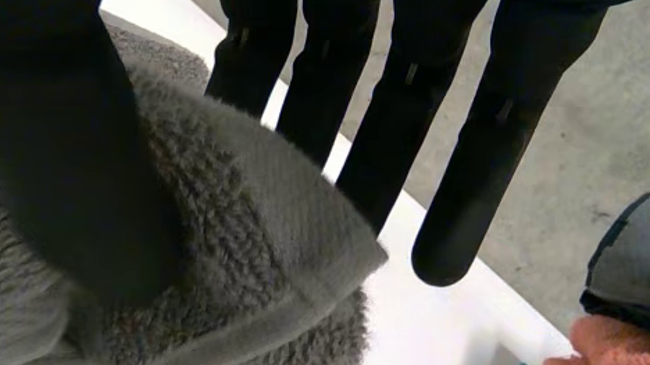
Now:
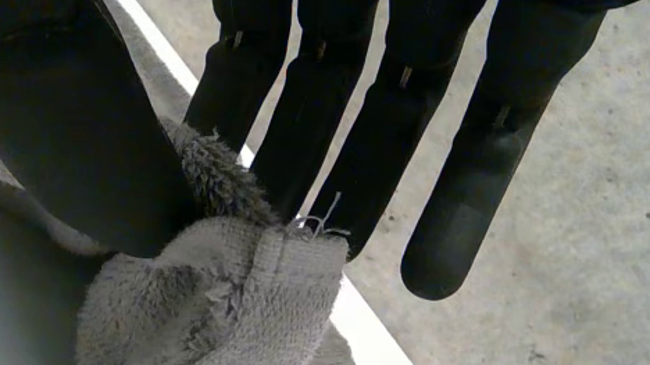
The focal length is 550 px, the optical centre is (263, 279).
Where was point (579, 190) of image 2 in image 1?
[624, 26]
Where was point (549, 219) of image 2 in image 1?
[594, 67]
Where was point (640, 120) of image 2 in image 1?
out of view
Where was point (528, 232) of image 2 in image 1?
[572, 86]
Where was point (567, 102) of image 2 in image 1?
out of view
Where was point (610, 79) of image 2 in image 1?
out of view
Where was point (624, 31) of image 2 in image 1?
out of view
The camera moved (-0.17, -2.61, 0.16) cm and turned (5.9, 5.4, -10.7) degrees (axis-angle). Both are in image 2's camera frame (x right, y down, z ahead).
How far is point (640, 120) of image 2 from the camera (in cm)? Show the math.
Same point in image 1: out of view, so can't triangulate
Depth by eye ≈ 47.4 cm
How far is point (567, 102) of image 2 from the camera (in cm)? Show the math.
Same point in image 1: out of view, so can't triangulate
Depth by eye ≈ 50.6 cm
